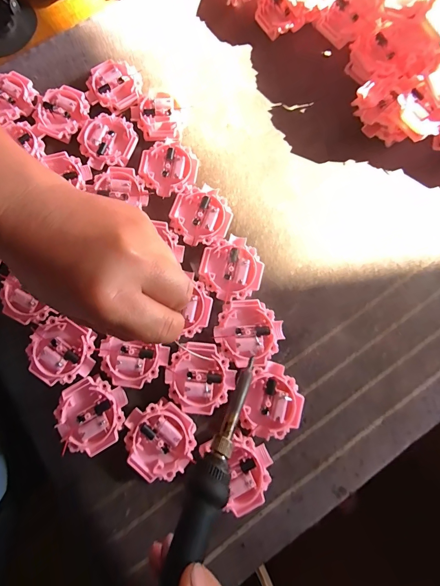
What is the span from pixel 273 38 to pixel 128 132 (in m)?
0.185

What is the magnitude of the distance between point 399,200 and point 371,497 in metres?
0.759

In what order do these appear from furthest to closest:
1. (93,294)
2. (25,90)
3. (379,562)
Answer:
(379,562) > (25,90) > (93,294)

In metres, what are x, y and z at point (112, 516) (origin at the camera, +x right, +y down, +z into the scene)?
(-0.086, 0.165, 0.256)

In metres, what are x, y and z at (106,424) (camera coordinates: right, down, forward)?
(-0.090, 0.096, 0.243)

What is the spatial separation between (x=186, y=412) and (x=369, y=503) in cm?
75.1

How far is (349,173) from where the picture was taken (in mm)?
298

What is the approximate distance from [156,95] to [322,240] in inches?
8.19

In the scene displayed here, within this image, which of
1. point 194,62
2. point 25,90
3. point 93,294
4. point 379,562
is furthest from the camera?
point 379,562

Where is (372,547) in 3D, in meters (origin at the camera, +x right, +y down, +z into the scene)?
(0.282, 0.478, 0.744)

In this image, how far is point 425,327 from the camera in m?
0.301

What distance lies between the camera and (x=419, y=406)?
29.6 cm

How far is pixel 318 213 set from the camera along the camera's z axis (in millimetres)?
292

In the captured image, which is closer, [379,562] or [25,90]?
[25,90]

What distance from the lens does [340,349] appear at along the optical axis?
289 millimetres

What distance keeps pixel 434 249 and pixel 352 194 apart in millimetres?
85

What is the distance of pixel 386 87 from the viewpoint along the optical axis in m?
0.281

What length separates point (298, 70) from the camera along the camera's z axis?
0.974 feet

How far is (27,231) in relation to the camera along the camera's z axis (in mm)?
149

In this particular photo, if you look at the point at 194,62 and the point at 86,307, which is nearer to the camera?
the point at 86,307

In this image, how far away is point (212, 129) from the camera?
0.916 feet

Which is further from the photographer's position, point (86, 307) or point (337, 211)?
point (337, 211)

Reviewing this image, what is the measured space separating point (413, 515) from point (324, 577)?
0.215m
